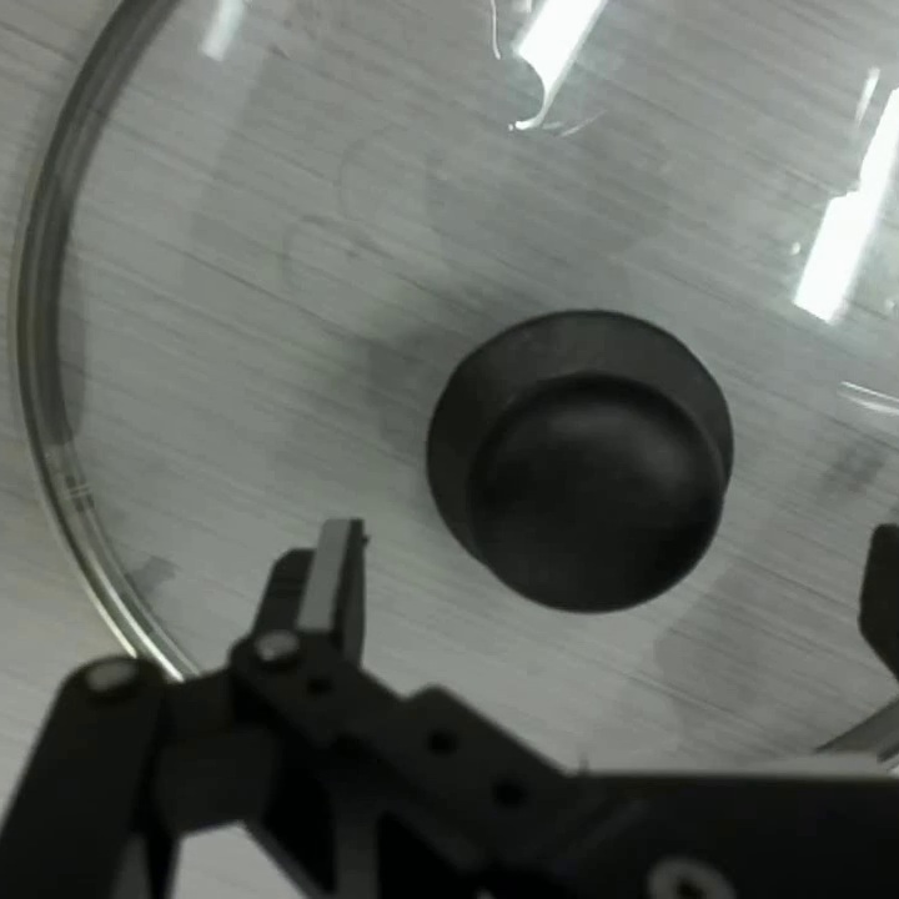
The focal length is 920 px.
### What's the camera depth reading for the lid (centimeters)?
19.5 cm

### How much is the width of the dark knob (centimeters)?
5.9 cm

